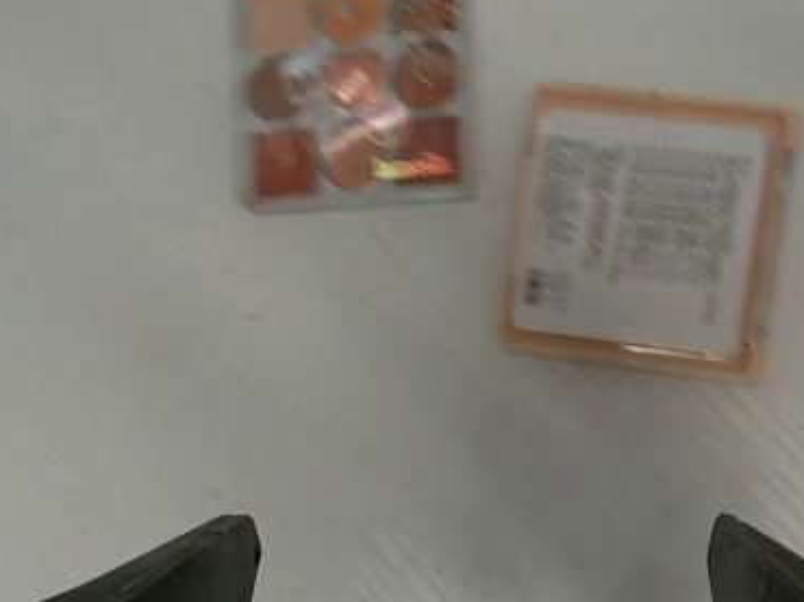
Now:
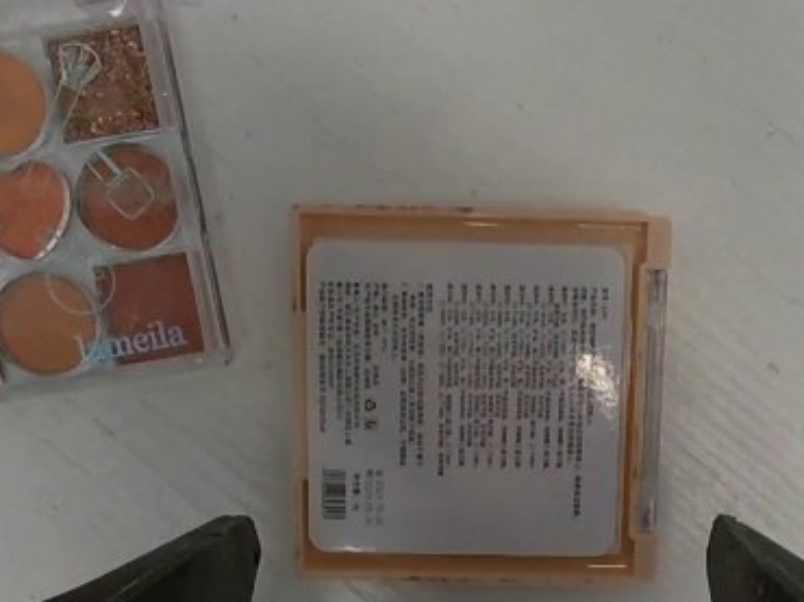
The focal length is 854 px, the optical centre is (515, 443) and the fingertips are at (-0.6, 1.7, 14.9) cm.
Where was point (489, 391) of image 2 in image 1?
[655, 224]
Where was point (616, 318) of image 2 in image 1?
[754, 181]
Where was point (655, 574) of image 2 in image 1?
[762, 379]
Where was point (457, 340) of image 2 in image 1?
[637, 185]
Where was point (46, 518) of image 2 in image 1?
[325, 294]
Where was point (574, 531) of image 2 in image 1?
[704, 333]
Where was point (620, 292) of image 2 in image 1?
[759, 162]
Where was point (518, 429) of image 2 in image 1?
[672, 253]
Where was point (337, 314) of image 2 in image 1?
[556, 160]
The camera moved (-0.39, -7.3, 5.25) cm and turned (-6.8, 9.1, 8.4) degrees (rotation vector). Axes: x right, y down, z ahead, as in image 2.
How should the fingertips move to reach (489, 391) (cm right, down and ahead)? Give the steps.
Match in image 1: (655, 224)
Lens distortion: small
Corrected for the turn = (655, 224) rotated by (6.8, -9.1, -8.4) degrees = (479, 106)
Shift in y = 106 - 391 = -285 px
Pixels from centre = 106 - 443 = -337 px
Depth = (focal length * move down - pixels from centre * move ahead) / shift = (854 * (-7.3) - (-337) * 5.25) / (-285) = (-6234.2 - (-1769.25)) / (-285) = -4464.95 / (-285) = 15.7 cm
Right of the camera = (x - centre x) * depth / focal length = (489 - 515) * 15.7 / 854 = -0.5 cm
Down from the camera = (y - centre y) * depth / focal length = (391 - 443) * 15.7 / 854 = -1.0 cm
Offset = (right, down, depth) - fingertips = (-0.5, -1.0, 15.7) - (-0.6, 1.7, 14.9) = (0.1, -2.7, 0.8) cm
Would closing now pinch that exact spot? no
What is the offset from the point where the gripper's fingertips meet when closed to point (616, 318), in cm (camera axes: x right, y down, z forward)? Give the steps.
Match in image 1: (754, 181)
Lens distortion: small
Corrected for the turn = (754, 181) rotated by (6.8, -9.1, -8.4) degrees = (572, 51)
Shift in y = 51 - 318 = -267 px
Pixels from centre = 51 - 443 = -392 px
Depth = (focal length * move down - pixels from centre * move ahead) / shift = (854 * (-7.3) - (-392) * 5.25) / (-267) = (-6234.2 - (-2058)) / (-267) = -4176.2 / (-267) = 15.6 cm
Right of the camera = (x - centre x) * depth / focal length = (616 - 515) * 15.6 / 854 = 1.8 cm
Down from the camera = (y - centre y) * depth / focal length = (318 - 443) * 15.6 / 854 = -2.3 cm
Offset = (right, down, depth) - fingertips = (1.8, -2.3, 15.6) - (-0.6, 1.7, 14.9) = (2.4, -4.0, 0.7) cm
Would closing now pinch that exact spot? no
